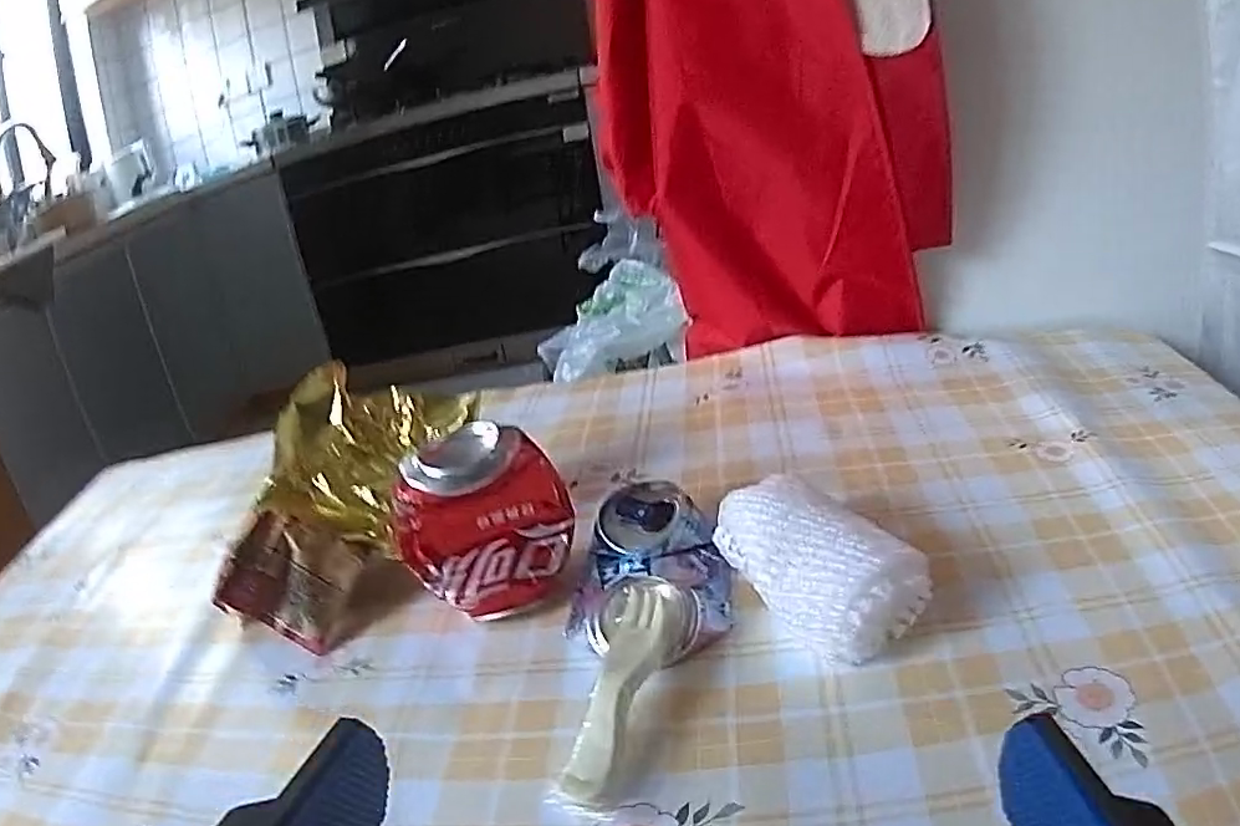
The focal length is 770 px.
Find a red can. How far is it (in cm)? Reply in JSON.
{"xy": [485, 531], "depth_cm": 38.9}
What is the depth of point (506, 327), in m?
2.110
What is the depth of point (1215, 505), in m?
0.407
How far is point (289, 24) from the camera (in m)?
1.975
